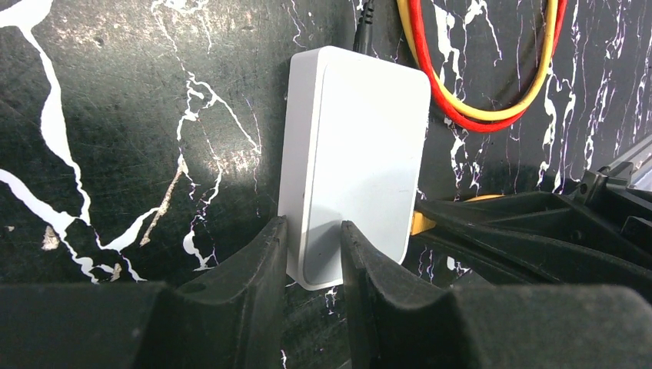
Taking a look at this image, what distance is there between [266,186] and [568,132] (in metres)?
0.33

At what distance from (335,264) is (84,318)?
0.13 meters

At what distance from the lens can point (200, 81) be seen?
0.12 metres

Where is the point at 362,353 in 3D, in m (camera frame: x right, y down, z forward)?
(0.010, 0.038, 0.075)

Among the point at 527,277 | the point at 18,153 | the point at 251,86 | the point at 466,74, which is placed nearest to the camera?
the point at 18,153

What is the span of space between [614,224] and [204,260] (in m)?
0.19

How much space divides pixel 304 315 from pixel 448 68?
169mm

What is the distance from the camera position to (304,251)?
142 millimetres

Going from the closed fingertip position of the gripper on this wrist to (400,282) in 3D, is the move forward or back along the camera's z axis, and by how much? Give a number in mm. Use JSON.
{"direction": "back", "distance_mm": 71}

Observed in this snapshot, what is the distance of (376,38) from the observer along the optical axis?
16.7 centimetres

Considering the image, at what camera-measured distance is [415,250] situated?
0.729 feet

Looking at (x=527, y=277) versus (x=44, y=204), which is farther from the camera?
(x=527, y=277)

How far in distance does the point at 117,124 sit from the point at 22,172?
3.0 centimetres

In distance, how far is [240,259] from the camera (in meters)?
0.10

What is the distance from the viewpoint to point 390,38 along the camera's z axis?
173 mm

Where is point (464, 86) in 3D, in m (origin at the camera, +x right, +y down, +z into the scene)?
(0.095, -0.066, 0.217)

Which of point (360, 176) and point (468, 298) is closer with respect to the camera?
point (468, 298)

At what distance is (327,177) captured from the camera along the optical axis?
0.456 ft

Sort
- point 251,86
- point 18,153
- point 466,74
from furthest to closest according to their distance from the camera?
1. point 466,74
2. point 251,86
3. point 18,153

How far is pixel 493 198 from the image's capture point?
19.9cm

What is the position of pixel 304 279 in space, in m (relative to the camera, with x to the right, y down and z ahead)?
(-0.007, 0.040, 0.146)

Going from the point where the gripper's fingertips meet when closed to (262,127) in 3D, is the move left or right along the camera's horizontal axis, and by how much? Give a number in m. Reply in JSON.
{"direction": "left", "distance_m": 0.022}

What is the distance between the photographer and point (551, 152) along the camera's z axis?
0.32 meters

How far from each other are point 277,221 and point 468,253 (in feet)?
0.35

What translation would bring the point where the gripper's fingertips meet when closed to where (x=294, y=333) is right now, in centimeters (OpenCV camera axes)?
(-1.1, 6.0, 2.7)

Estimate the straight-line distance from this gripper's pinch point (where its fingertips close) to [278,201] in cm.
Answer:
2.1

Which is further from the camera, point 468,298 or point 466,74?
point 466,74
